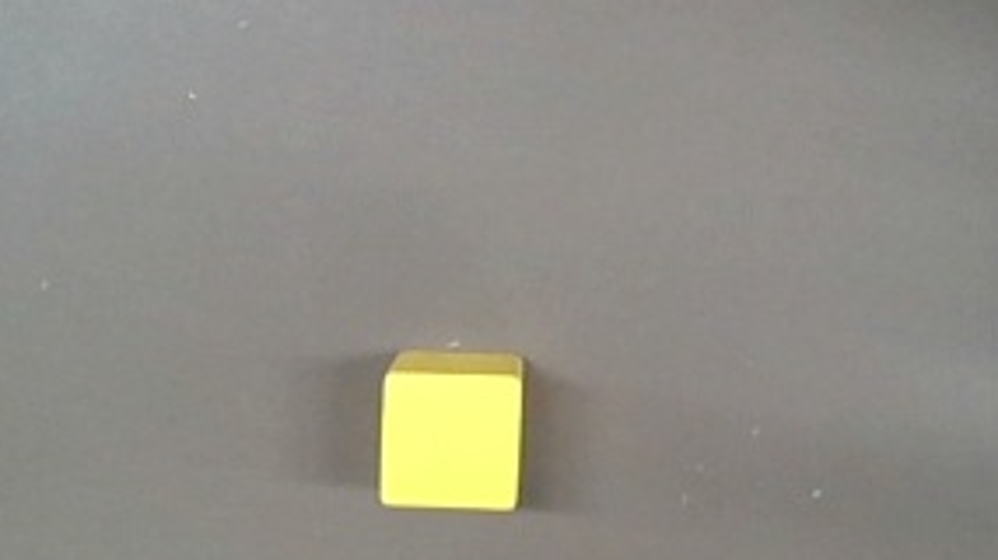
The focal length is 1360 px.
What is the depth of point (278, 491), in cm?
54.2
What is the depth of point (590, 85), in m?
0.53
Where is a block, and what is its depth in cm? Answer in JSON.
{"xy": [456, 435], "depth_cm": 48.7}
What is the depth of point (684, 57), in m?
0.53
